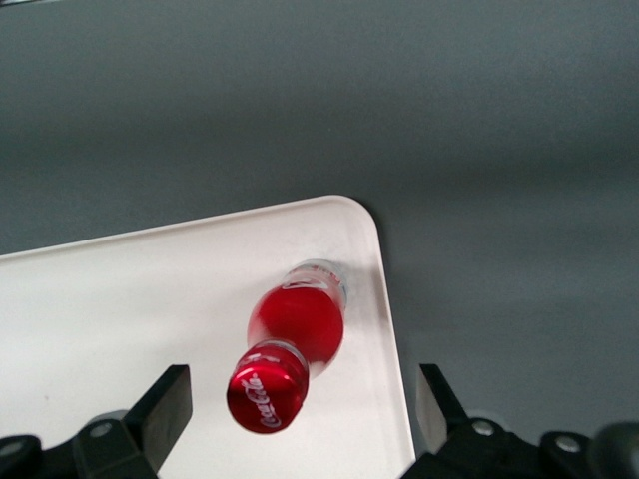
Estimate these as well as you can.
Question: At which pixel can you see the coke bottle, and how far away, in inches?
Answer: (289,349), 6 inches

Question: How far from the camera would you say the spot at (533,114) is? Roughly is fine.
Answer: 12 inches

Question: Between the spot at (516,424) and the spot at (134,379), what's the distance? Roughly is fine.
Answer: 13 inches

